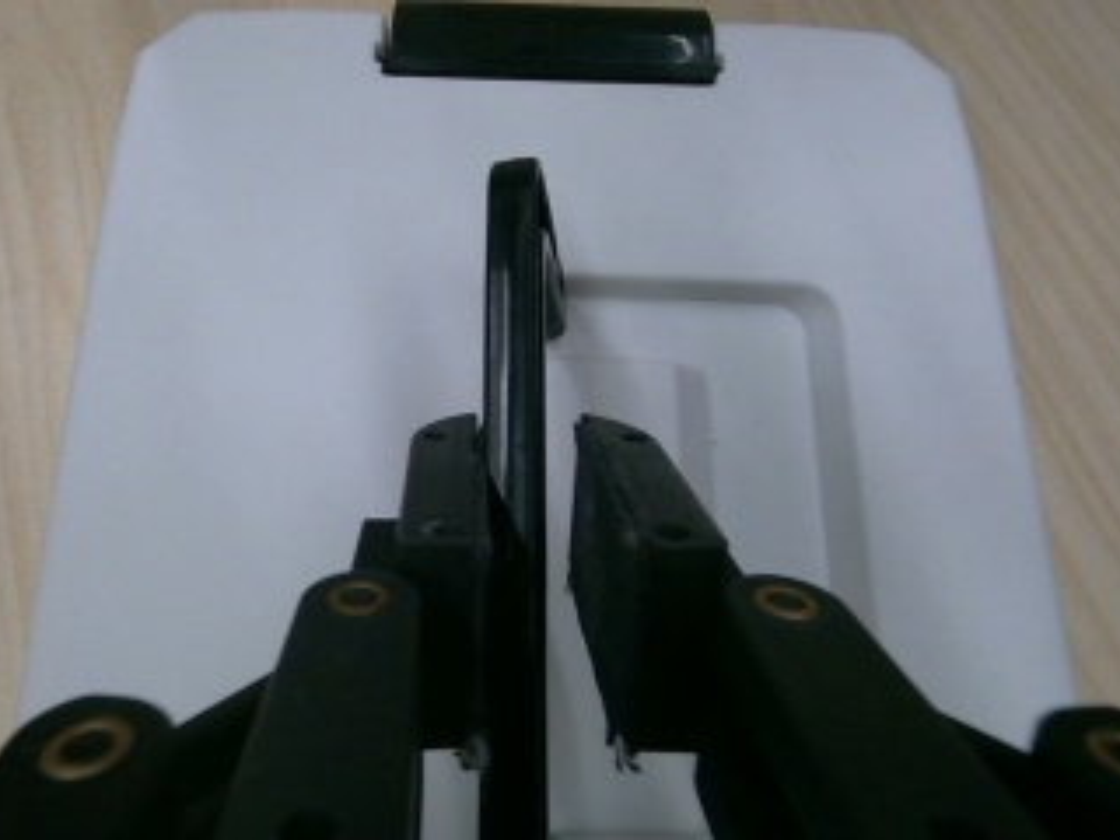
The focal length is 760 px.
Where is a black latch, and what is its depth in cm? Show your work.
Location: (453, 40)
Opposite edges: (387, 37), (712, 47)
Size in the image = sqrt((712 - 387)^2 + (47 - 37)^2) = 325 px
Physical size: about 6.5 cm
Distance from the camera = focal length * physical size / size in the image = 760 * 6.5 / 325 = 15.2 cm
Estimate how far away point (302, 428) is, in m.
0.133
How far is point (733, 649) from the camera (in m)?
0.066
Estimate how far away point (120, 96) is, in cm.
18.2
